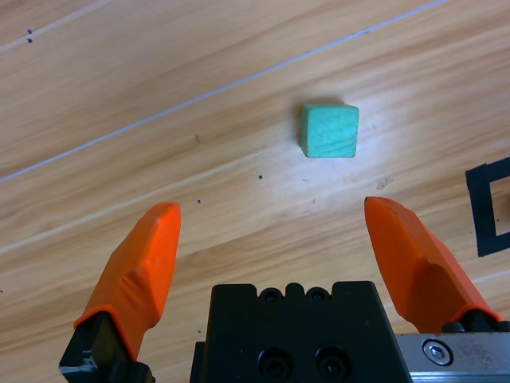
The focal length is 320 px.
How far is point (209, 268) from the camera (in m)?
0.343
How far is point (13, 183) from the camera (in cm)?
31.3
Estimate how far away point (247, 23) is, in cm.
26.1
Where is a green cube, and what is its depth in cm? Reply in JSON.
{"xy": [329, 129], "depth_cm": 25.0}
